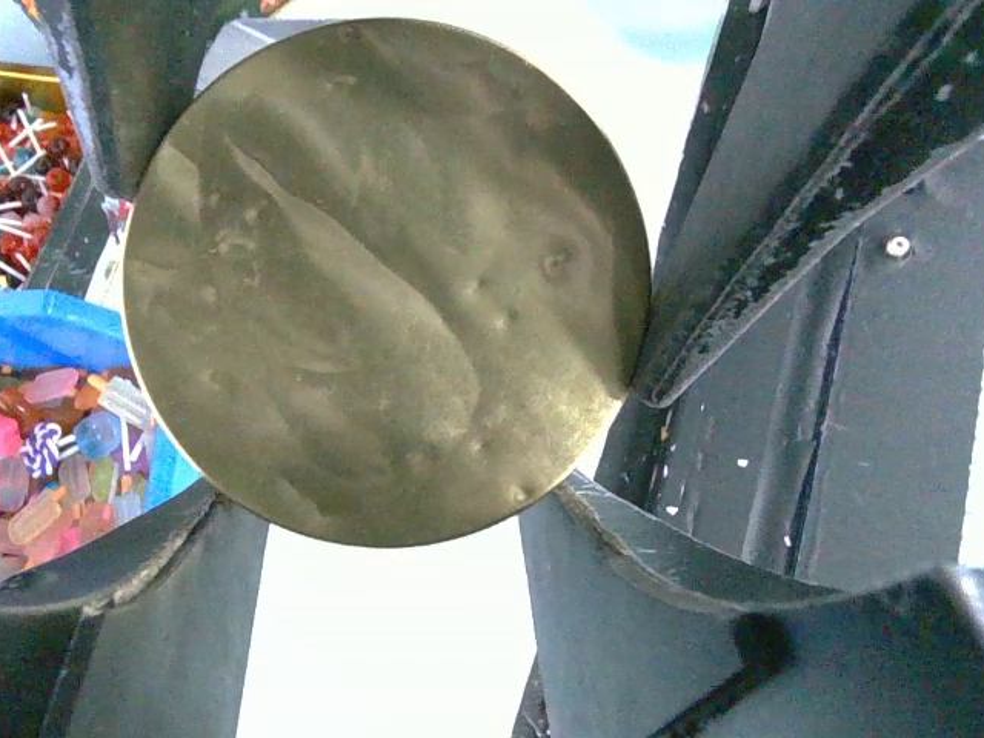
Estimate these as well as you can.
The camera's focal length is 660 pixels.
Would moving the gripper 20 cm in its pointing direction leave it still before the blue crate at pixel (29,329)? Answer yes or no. no
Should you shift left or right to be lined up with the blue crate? left
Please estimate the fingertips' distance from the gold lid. 5.9 cm
